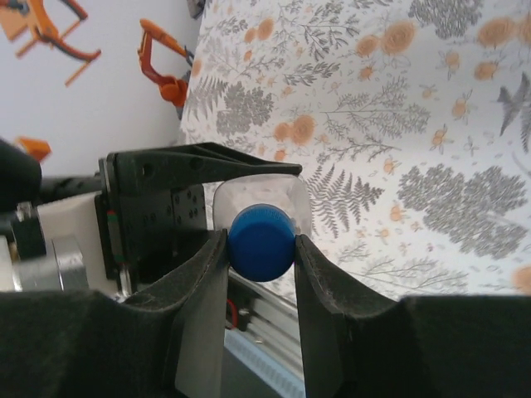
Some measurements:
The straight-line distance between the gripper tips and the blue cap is 19 mm.
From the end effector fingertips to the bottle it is 17 mm.
